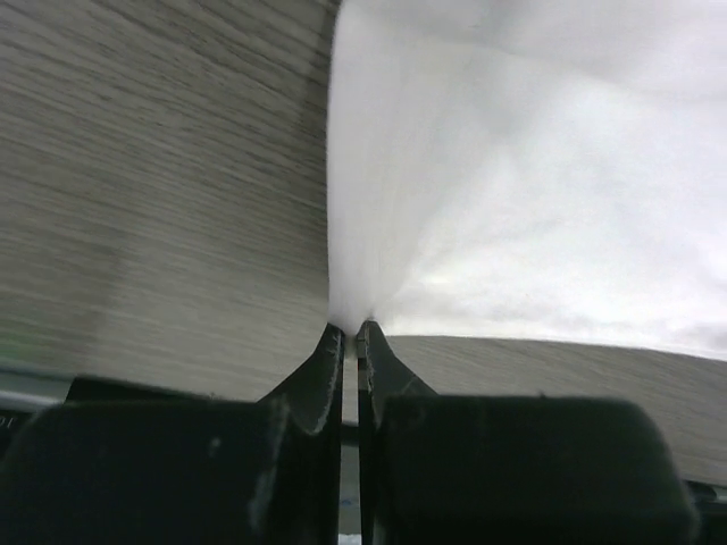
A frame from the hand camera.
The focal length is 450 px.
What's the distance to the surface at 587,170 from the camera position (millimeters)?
141 millimeters

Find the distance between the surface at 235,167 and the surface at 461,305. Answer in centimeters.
9.8 centimeters

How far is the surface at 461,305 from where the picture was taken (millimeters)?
172 millimeters

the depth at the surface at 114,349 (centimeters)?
16.1 centimeters

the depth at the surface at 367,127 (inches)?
4.8 inches

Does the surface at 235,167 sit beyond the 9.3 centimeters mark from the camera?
yes

